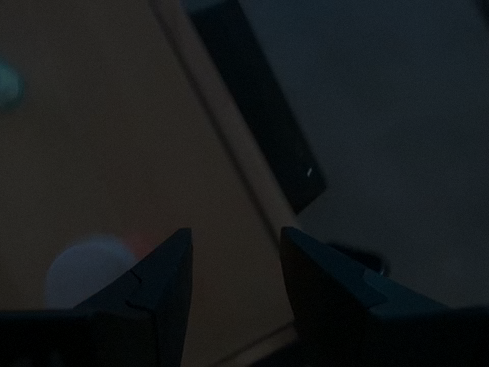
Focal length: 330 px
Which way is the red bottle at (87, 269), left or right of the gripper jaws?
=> Left!
